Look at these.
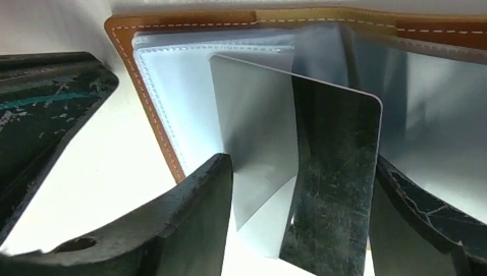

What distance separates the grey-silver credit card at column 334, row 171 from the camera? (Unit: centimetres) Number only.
13.3
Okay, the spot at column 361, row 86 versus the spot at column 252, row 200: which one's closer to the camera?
spot at column 361, row 86
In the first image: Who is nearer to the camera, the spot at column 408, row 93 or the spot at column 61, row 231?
spot at column 408, row 93
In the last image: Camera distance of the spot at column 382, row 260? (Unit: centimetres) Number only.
11.3
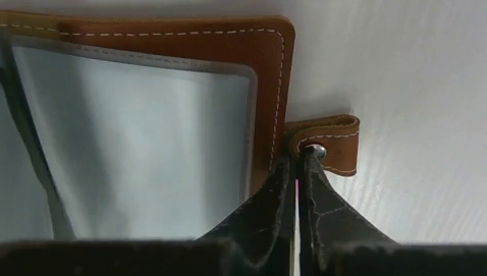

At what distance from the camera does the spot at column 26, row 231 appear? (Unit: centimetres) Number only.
14.0
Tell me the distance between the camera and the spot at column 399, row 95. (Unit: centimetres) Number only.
14.3
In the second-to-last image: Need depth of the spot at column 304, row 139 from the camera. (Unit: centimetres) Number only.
13.4
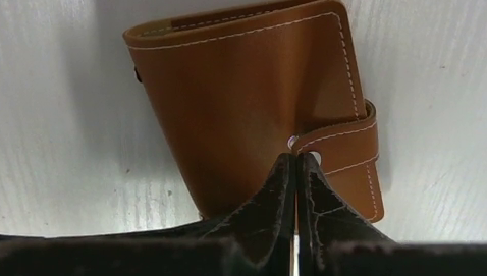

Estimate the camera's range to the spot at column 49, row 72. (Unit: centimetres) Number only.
17.4
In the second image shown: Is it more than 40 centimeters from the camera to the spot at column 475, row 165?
No
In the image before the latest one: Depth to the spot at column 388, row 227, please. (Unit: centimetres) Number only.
18.9
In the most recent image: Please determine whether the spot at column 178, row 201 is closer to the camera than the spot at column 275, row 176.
No
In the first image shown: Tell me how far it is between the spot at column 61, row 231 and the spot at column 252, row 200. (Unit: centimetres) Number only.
18.4
